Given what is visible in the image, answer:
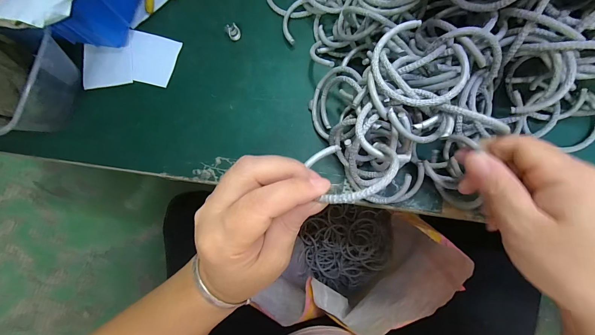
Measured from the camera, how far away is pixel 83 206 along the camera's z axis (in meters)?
1.051

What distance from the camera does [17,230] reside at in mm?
1100

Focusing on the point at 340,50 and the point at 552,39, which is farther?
the point at 340,50

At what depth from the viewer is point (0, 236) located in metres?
1.110

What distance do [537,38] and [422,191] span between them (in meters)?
0.135

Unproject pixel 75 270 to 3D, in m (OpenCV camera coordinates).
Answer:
(-0.807, 0.374, 1.039)

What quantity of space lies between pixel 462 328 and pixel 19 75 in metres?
0.546

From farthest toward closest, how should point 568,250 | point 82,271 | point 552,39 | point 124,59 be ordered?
point 82,271 → point 124,59 → point 552,39 → point 568,250

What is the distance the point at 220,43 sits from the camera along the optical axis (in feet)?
0.979

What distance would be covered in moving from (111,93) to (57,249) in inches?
42.69

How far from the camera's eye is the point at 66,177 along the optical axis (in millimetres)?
1054

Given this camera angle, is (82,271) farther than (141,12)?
Yes

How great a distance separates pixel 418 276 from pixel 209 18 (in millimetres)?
406

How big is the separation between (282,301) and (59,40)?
410 mm

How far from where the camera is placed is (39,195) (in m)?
1.093

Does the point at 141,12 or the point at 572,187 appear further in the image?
the point at 141,12

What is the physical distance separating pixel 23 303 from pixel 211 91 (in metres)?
1.337

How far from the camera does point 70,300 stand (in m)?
1.088

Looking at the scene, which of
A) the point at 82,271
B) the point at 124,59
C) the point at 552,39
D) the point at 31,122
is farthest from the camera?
the point at 82,271

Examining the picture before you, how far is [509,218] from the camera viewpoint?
0.569ft

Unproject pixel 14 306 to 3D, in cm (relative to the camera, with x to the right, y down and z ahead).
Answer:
(-106.0, 52.0, 107.1)

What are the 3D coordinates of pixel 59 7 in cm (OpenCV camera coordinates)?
(-16.5, -11.1, 19.9)

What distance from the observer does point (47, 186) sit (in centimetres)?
106.6
